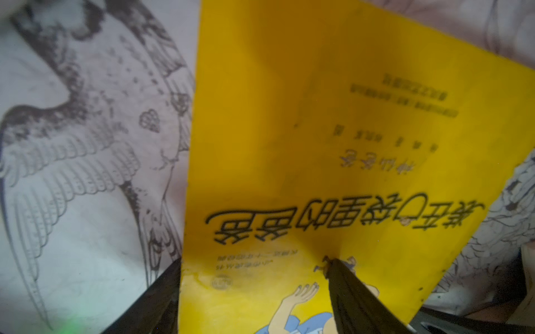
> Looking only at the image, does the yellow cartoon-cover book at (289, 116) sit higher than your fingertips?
Yes
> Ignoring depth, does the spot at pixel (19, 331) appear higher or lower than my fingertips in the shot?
Lower
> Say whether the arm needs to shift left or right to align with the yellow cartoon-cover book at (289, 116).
Right
